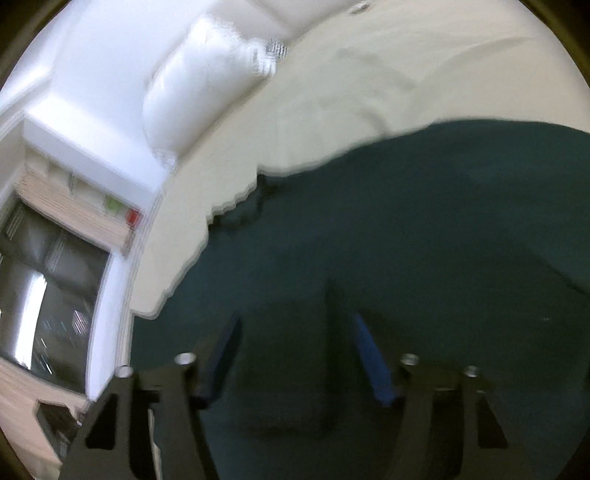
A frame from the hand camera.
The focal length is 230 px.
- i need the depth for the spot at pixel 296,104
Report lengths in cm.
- Its depth is about 33 cm.
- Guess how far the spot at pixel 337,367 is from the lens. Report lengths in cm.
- Roughly 10 cm.
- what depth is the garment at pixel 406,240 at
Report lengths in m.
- The depth is 0.10 m.
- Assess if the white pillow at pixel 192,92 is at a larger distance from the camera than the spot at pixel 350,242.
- yes
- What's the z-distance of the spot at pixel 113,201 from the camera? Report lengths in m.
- I'd estimate 1.61 m.
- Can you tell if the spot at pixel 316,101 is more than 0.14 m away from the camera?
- yes
